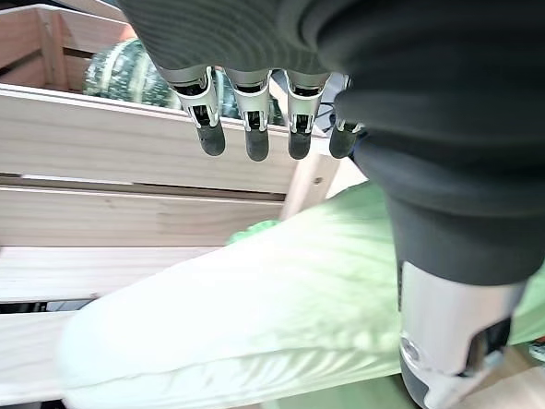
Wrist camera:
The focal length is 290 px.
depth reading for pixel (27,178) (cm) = 28.0
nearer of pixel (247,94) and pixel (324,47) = pixel (324,47)
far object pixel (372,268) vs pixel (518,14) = pixel (372,268)
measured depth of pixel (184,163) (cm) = 29.9
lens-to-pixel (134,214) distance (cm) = 31.9
